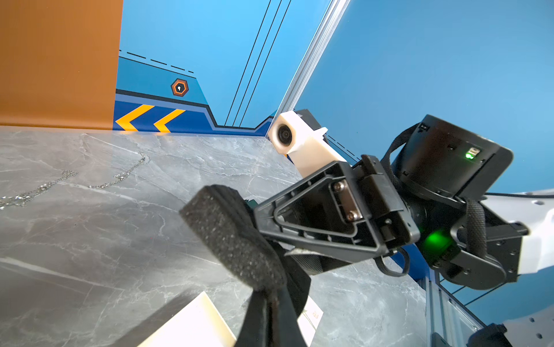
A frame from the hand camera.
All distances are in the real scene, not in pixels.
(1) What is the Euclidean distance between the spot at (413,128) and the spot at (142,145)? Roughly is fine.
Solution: 20in.
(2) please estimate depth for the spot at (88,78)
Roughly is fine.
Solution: 15in.
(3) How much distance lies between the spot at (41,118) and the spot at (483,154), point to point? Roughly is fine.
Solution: 25in.
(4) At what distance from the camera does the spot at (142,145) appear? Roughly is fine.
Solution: 17in.
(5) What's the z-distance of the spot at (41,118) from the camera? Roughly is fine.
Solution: 14in.
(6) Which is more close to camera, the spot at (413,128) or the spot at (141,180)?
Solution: The spot at (413,128).
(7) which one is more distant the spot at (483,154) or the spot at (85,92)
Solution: The spot at (85,92).
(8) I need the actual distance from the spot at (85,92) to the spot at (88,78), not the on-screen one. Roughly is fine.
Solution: 1in.
